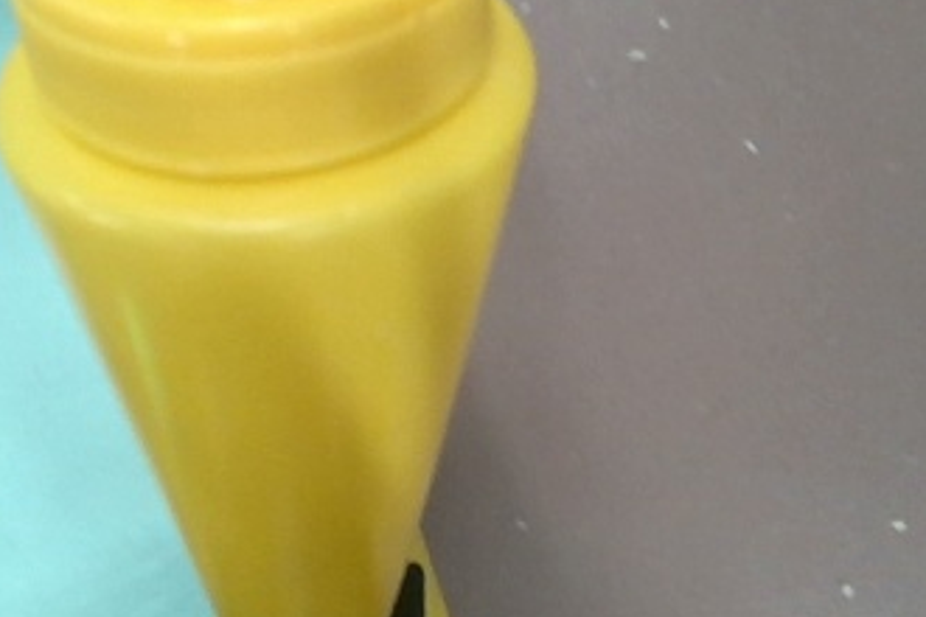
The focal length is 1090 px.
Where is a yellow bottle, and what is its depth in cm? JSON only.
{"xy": [267, 91], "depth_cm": 7.8}
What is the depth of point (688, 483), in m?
0.26
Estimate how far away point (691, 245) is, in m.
0.26
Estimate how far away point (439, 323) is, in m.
0.10
